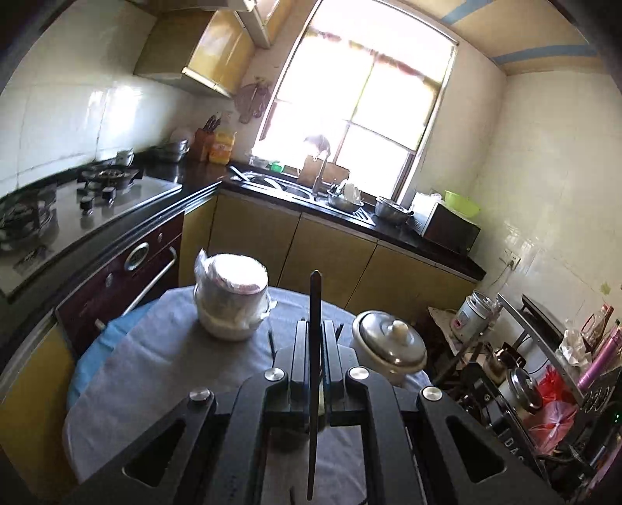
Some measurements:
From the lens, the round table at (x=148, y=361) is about 36.9 cm away.
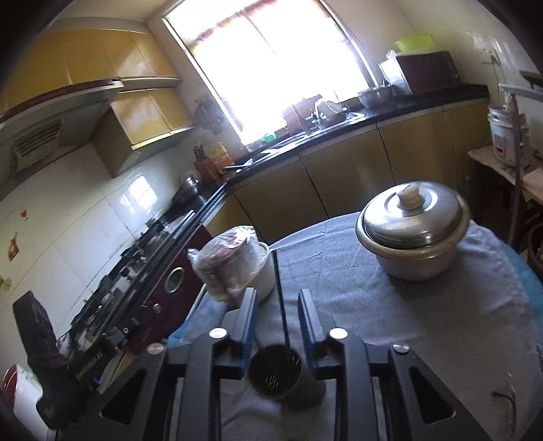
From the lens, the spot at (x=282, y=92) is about 128.4 cm away.
